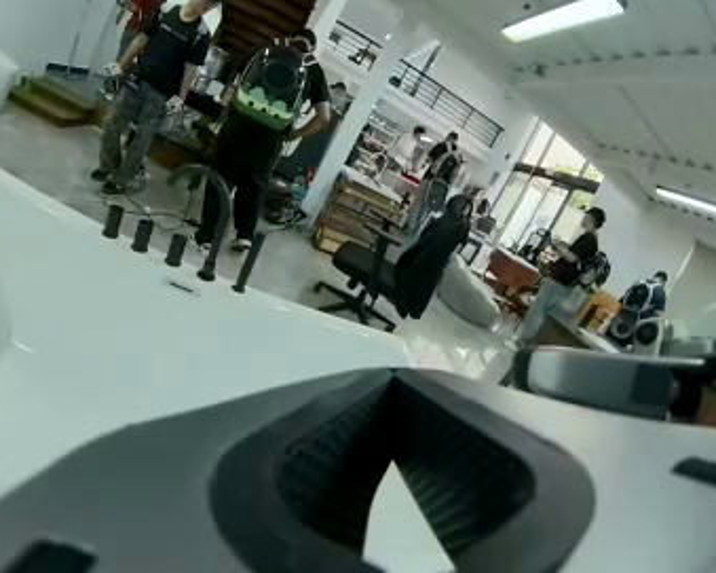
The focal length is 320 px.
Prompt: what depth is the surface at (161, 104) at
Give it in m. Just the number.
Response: 1.658

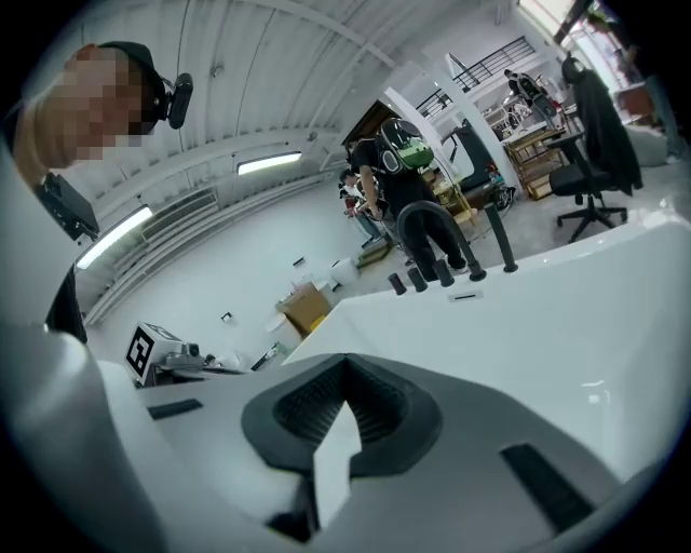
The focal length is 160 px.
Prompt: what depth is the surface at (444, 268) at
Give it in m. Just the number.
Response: 0.453

